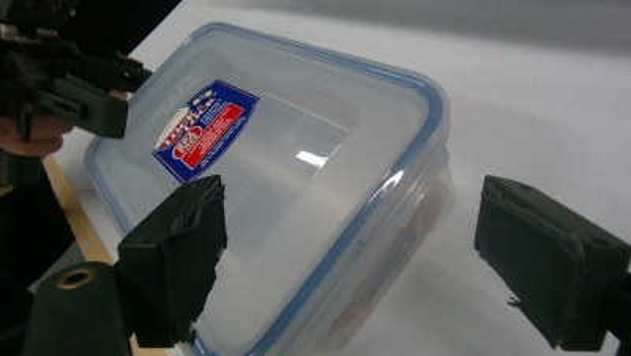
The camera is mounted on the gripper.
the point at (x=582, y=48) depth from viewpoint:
18.1 cm.
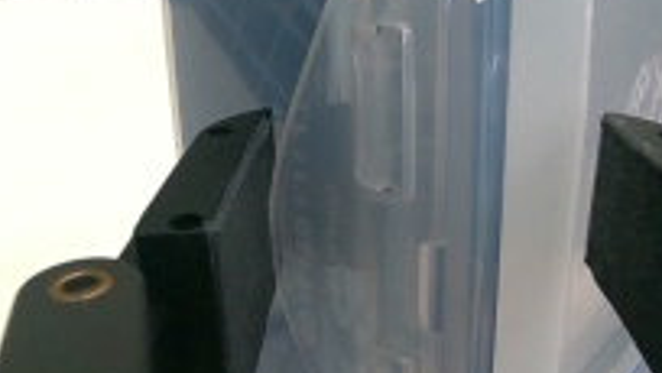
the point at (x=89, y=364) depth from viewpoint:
6.4 cm.
